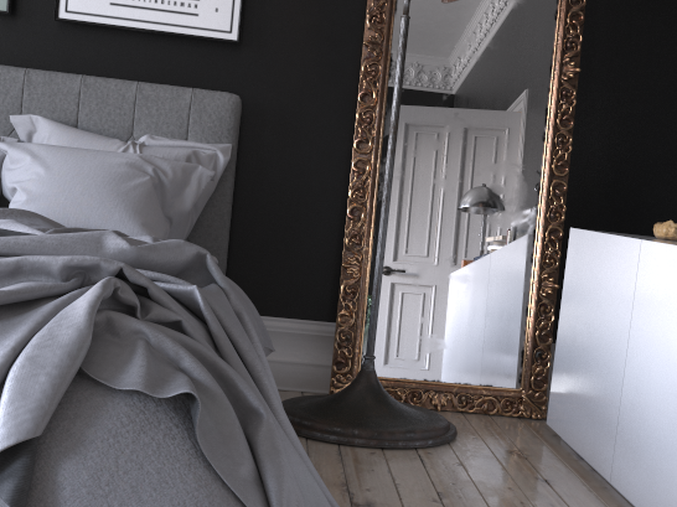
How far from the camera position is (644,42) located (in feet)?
16.5

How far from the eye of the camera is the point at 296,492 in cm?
237

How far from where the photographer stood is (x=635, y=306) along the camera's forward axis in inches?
142

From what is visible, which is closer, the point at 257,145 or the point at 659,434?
the point at 659,434

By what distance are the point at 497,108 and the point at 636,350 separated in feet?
5.62

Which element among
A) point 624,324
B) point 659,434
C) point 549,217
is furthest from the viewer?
point 549,217

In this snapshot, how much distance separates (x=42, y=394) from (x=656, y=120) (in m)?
3.66

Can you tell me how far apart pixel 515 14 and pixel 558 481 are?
7.21ft

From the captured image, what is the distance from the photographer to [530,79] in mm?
4947

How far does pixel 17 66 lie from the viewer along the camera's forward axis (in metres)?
4.92

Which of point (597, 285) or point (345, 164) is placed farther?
point (345, 164)

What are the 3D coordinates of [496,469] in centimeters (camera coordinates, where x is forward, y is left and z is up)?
(391, -57, -78)

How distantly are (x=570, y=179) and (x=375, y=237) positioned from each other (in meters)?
0.97

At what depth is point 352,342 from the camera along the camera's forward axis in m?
4.87

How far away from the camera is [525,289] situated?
4926 millimetres

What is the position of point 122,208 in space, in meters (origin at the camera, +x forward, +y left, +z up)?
(4.21, 0.81, 0.16)

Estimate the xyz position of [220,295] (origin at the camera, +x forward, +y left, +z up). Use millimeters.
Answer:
(2729, 289, -105)

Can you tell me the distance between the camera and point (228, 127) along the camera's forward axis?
190 inches

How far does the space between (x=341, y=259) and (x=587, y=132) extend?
50.5 inches

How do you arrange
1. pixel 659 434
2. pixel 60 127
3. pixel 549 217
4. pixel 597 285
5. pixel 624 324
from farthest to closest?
pixel 549 217
pixel 60 127
pixel 597 285
pixel 624 324
pixel 659 434

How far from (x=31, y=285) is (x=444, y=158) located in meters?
2.80

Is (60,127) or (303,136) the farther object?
(303,136)

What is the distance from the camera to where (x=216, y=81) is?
16.3ft
